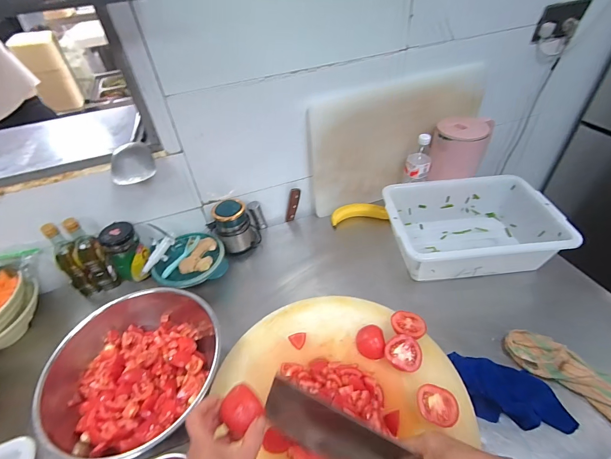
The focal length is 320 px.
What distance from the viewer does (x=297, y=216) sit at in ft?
3.307

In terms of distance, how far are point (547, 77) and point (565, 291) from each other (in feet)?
2.392

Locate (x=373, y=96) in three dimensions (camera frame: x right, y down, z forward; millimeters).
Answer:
(183, -359, 876)

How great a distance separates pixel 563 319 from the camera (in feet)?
2.404

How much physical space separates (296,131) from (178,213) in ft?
1.278

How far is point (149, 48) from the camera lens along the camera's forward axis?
2.080ft

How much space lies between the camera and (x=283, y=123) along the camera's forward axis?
82.7 cm

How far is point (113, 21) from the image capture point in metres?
0.591

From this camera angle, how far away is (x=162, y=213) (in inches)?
34.16

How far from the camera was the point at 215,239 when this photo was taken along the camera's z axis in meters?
0.875

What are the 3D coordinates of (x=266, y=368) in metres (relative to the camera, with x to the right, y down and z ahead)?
(-0.074, 0.261, 0.610)

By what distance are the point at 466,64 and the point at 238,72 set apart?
64.1 cm

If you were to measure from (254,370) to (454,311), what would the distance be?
0.475m

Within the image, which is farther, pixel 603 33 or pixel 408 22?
pixel 603 33

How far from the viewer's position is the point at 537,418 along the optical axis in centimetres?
54.7

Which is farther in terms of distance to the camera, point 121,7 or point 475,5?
point 475,5

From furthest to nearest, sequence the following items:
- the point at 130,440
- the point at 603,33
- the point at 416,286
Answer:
the point at 603,33
the point at 416,286
the point at 130,440

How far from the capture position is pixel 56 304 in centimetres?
82.4

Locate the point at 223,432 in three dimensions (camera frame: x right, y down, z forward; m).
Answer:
(-0.105, 0.261, 0.418)

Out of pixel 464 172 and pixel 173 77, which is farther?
pixel 464 172

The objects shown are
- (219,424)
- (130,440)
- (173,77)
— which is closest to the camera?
(219,424)

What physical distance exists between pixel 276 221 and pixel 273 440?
60.6cm

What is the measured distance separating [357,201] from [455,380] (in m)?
0.585
